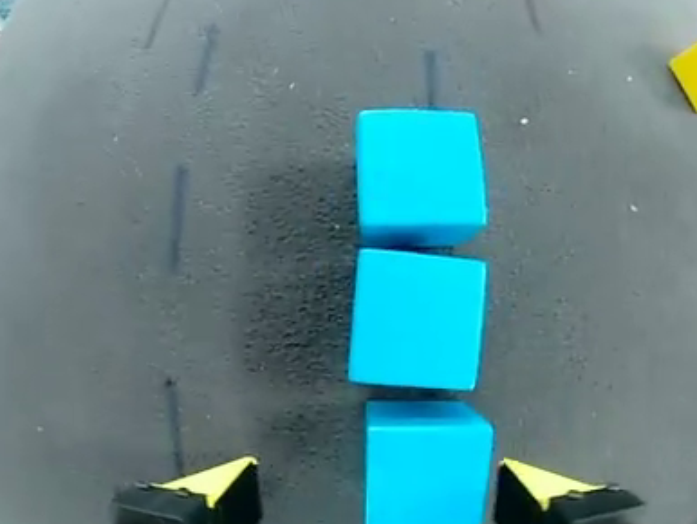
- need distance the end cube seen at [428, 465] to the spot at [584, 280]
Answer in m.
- 0.081 m
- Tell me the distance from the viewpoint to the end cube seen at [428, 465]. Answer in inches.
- 2.9 in
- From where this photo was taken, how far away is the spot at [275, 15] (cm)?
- 12.8 cm
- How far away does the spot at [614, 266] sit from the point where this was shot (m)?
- 0.110 m
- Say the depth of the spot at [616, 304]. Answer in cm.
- 10.8 cm
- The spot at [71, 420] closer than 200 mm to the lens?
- yes
